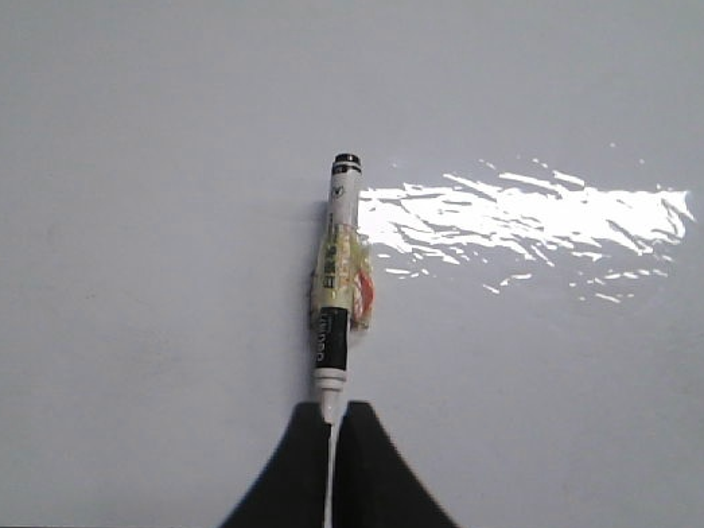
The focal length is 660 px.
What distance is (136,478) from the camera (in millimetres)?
285

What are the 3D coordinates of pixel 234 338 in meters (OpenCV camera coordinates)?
(-0.056, 0.036, 0.315)

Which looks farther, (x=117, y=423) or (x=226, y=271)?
(x=226, y=271)

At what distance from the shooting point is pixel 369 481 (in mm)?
86

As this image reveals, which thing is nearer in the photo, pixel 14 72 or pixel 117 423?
pixel 117 423

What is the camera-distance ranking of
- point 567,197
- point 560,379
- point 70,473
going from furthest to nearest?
point 567,197
point 560,379
point 70,473

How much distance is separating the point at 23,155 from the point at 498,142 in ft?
0.84

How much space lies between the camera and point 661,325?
1.106 feet

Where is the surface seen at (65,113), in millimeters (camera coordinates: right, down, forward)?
(-155, -81, 357)

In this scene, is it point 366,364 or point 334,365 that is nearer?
point 334,365

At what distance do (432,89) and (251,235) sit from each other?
0.14 m

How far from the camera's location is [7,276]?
0.32 meters

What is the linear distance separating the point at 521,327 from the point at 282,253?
12.4 cm

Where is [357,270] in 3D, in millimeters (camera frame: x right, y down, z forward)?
(3, 3, 312)

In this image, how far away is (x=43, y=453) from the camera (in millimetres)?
286

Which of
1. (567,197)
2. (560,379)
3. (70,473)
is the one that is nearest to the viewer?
(70,473)

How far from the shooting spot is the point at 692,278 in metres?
0.35

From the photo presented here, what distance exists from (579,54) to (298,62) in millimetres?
169

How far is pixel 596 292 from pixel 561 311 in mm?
22

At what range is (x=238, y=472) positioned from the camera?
11.43 inches

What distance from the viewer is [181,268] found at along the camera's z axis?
32.7 centimetres

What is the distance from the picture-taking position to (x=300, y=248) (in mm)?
337

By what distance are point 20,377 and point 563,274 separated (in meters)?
0.27
